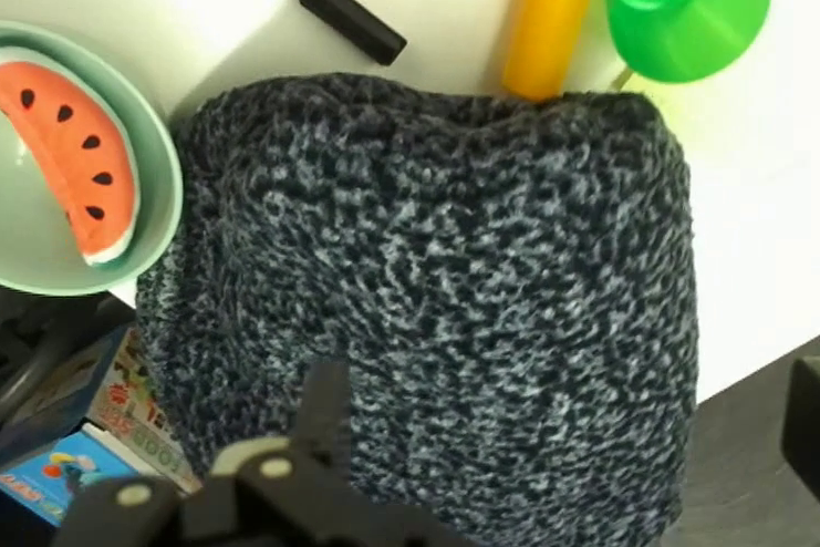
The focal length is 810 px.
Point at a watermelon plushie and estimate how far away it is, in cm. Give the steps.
Position in the image: (72, 132)
Opposite edges: (36, 163), (116, 116)
Size in the image = √((116 − 36)² + (163 − 116)²) = 93 px
Physical size ≈ 5.1 cm
Distance = focal length × physical size ÷ size in the image = 810 × 5.1 ÷ 93 = 44.4 cm
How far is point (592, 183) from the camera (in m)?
0.357
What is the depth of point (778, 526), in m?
0.792
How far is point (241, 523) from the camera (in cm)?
11.3
